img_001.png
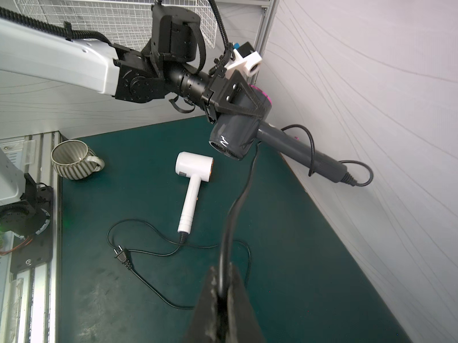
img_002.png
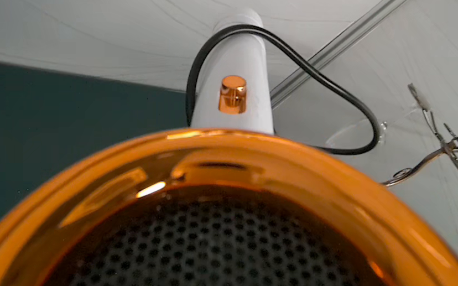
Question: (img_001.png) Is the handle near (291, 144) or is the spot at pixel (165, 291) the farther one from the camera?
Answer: I'd go with the spot at pixel (165, 291).

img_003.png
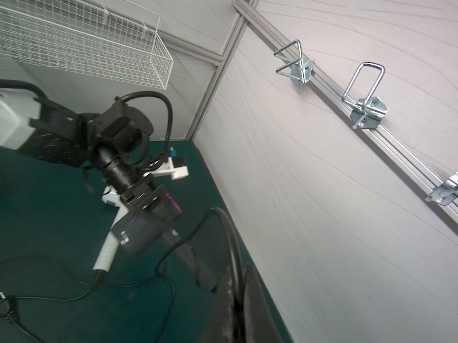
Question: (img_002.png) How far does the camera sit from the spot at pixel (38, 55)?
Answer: Approximately 19.6 inches.

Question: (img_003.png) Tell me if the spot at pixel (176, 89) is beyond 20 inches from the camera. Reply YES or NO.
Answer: YES.

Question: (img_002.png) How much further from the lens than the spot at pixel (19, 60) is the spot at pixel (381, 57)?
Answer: by 15.1 inches

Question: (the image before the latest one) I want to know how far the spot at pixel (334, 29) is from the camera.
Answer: About 33.8 inches.

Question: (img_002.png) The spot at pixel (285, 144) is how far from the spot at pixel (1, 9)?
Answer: Just about 17.7 inches.

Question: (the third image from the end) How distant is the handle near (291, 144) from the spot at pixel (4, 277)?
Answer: Approximately 25.7 inches.

